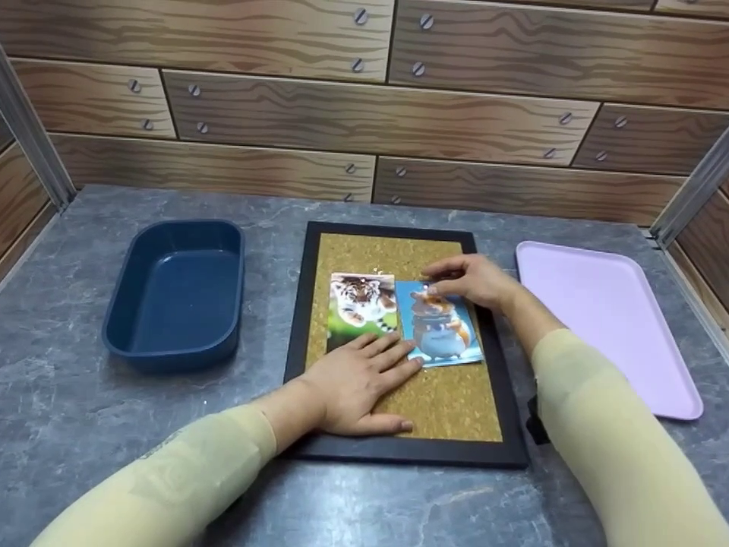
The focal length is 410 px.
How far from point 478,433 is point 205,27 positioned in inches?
26.42

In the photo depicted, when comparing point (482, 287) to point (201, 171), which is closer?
point (482, 287)

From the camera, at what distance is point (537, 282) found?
70.4 cm

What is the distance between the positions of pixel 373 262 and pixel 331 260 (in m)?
0.071

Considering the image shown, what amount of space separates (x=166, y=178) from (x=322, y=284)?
393 millimetres

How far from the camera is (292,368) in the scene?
21.60 inches

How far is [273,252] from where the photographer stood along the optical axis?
707mm

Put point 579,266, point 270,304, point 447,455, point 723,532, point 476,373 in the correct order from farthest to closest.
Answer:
point 579,266 → point 270,304 → point 476,373 → point 447,455 → point 723,532

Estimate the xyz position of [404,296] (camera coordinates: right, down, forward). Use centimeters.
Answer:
(6.2, 3.6, 65.1)

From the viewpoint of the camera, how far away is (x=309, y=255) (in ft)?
2.244

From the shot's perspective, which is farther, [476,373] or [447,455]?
[476,373]

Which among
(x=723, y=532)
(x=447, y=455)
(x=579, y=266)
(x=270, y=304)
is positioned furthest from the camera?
(x=579, y=266)

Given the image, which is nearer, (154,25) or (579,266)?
(154,25)

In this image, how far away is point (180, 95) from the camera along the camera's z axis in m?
0.660

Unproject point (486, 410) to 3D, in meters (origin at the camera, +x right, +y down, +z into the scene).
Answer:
(0.156, 0.176, 0.535)

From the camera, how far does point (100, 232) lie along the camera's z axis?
70.6 centimetres

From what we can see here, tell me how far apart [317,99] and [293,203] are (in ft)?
0.676

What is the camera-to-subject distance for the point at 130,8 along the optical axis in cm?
56.9

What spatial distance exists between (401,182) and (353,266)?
0.213 m

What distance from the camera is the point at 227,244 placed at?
692 millimetres

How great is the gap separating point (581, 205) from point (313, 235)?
544mm

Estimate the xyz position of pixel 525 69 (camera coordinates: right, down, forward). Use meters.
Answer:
(0.249, -0.315, 0.635)

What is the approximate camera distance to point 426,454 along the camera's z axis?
0.500m
